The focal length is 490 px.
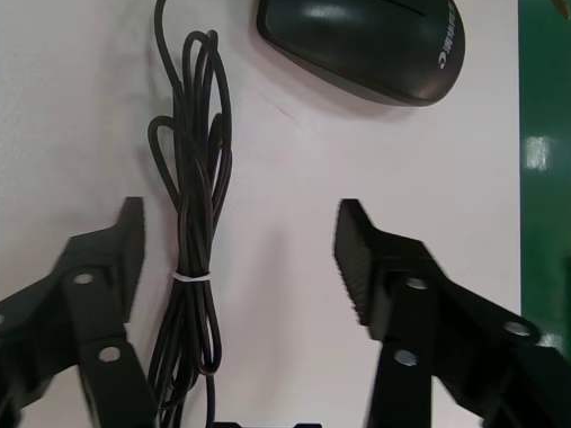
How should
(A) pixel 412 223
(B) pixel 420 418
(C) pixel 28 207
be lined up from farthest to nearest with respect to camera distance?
(A) pixel 412 223, (C) pixel 28 207, (B) pixel 420 418

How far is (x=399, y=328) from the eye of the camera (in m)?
0.104

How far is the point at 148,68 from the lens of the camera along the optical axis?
0.598 ft

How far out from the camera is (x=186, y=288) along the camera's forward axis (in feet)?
0.589

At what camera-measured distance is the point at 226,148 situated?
18.9 cm

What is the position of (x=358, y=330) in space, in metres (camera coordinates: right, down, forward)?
(0.033, 0.054, 0.238)

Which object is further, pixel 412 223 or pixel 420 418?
pixel 412 223

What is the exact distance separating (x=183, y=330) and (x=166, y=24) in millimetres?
119

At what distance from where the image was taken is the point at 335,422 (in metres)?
0.232

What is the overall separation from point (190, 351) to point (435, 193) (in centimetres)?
14.9

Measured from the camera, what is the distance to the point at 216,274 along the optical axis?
20.0 centimetres

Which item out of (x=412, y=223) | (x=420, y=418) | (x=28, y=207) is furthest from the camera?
(x=412, y=223)

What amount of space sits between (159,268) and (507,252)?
0.198 m

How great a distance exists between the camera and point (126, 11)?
177 millimetres

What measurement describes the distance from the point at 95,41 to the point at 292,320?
140 mm

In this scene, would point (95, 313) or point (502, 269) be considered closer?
point (95, 313)

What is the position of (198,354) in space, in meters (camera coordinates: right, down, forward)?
(-0.033, 0.053, 0.183)

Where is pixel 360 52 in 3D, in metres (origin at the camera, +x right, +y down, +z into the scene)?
(0.031, -0.069, 0.214)

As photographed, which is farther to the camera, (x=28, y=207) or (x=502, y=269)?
(x=502, y=269)

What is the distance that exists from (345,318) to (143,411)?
165 mm

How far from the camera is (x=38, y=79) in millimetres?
162

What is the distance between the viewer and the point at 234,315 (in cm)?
20.5

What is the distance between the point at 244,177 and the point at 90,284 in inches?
4.22
